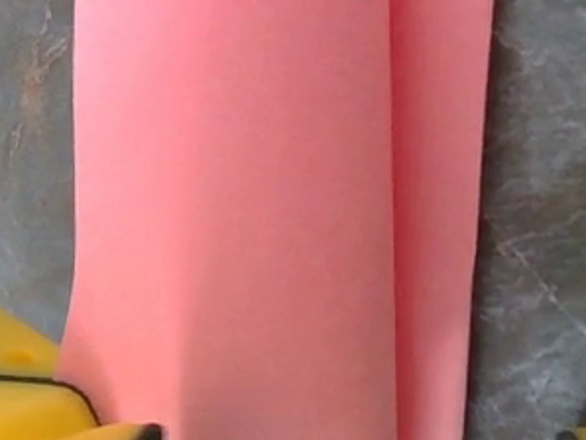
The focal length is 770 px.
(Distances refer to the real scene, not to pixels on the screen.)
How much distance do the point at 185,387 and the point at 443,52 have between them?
0.052m

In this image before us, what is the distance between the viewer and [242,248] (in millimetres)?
91

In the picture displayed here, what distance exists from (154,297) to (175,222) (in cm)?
1.0

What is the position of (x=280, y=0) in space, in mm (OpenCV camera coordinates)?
(-1, -24, 85)

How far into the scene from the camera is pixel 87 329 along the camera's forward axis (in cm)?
10.5

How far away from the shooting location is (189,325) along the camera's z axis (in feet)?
0.315

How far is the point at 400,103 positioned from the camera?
89 mm

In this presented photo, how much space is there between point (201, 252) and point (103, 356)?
23 millimetres

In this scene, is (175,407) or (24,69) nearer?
(175,407)

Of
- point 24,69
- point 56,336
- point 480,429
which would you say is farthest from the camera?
point 56,336

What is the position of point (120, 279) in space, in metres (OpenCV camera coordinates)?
(-0.021, 0.007, 0.099)

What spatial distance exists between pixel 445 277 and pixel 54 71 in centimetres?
10.6

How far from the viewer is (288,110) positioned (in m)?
0.087

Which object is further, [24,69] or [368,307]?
[24,69]

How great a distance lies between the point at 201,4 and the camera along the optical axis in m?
0.089

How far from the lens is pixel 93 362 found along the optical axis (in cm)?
10.6

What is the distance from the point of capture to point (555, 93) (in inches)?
3.16

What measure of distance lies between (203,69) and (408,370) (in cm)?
4.5

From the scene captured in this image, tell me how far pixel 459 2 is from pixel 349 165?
0.072 ft

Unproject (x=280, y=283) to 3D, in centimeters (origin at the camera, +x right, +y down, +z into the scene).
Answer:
(-0.1, 0.7, 9.1)

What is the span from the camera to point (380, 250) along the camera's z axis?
8.9 cm

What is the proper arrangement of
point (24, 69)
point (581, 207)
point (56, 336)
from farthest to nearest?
point (56, 336)
point (24, 69)
point (581, 207)
